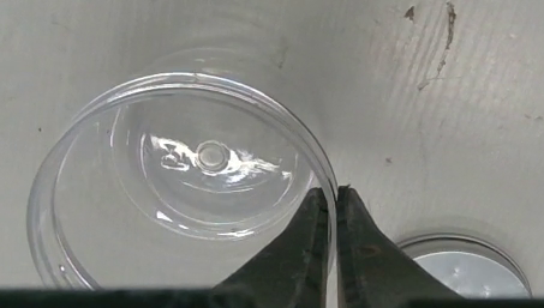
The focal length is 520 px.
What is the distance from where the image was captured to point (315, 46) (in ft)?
0.666

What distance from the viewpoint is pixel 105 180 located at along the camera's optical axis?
22.6cm

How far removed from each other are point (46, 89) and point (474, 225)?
0.616 ft

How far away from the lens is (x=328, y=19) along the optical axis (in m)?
0.199

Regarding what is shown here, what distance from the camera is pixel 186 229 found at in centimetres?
22.6

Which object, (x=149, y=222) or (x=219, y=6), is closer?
(x=219, y=6)

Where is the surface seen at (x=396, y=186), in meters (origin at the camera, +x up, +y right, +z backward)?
(-0.014, 0.053, -0.216)

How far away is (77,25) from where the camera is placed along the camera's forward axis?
0.694 feet

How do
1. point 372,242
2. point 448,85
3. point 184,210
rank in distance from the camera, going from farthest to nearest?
point 184,210
point 448,85
point 372,242

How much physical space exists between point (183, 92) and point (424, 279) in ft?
0.483

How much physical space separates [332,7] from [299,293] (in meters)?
0.145

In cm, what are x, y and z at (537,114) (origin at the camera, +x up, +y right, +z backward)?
(1.6, 10.9, -20.0)

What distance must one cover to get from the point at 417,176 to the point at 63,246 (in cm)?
15.5

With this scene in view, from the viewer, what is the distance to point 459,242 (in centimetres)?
21.7

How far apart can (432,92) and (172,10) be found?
0.354ft

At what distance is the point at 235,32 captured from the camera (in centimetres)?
20.5

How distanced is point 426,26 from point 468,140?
0.166 ft

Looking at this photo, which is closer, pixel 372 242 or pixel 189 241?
pixel 372 242

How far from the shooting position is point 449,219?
0.715ft

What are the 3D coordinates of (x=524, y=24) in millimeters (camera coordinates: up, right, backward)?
(51, 99, -190)

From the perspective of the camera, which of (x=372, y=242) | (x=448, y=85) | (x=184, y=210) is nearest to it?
(x=372, y=242)

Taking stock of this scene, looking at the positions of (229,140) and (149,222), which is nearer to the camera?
(229,140)

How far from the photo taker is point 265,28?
203 mm
